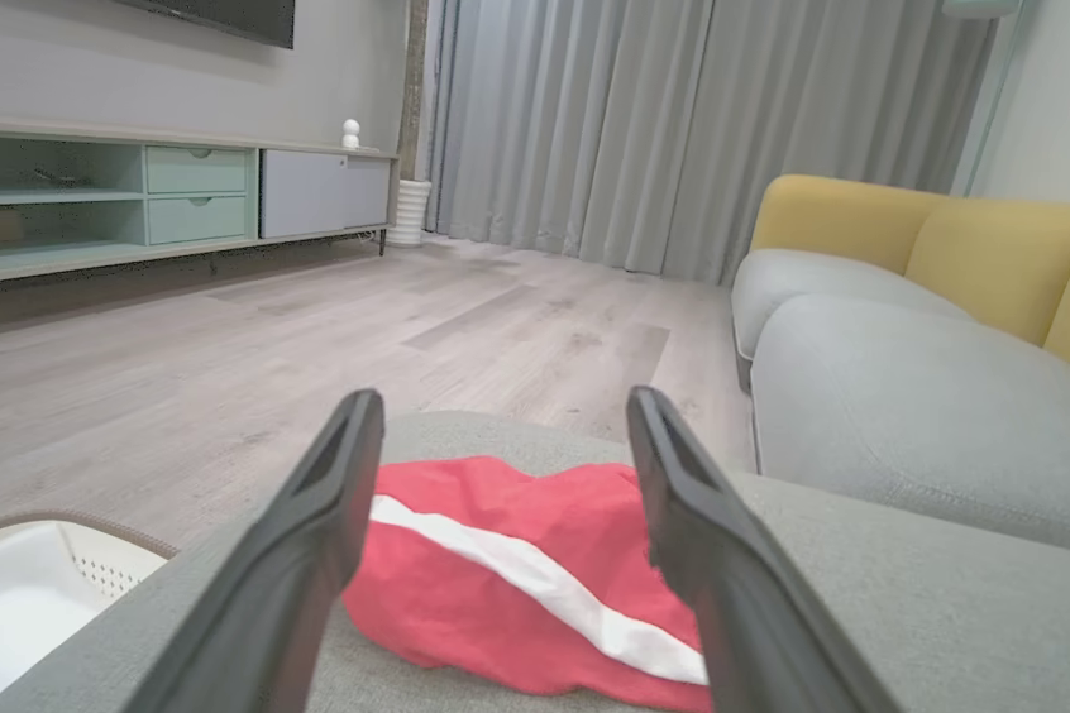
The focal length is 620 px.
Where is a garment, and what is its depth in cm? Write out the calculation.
Pixel: (509, 588)
Edge pixels: (522, 691), (549, 476)
Apparent size = √((549 - 522)² + (691 - 476)²) = 217 px
Real size ≈ 10.0 cm
Distance from the camera = focal length × real size / apparent size = 620 × 10.0 / 217 = 28.6 cm
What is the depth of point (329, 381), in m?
1.50
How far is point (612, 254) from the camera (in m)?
3.76
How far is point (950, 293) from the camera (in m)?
1.96
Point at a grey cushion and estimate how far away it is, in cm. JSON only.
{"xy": [925, 417], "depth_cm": 71.6}
